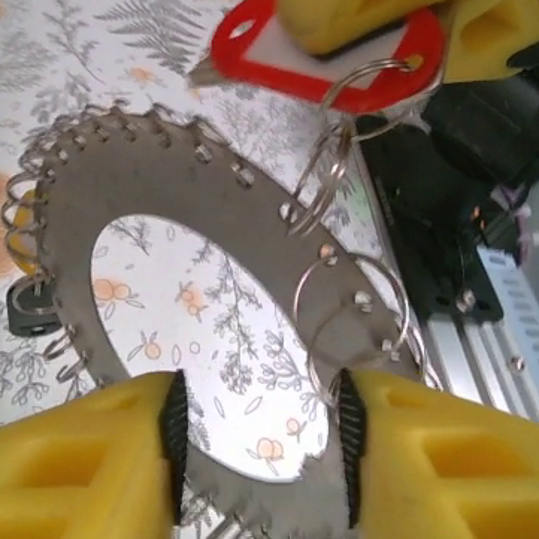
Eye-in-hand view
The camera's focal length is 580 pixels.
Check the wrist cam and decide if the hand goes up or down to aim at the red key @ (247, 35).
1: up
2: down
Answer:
1
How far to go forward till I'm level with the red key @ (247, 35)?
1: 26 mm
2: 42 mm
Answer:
2
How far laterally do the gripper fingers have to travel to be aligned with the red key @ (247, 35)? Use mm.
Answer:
Left by 3 mm
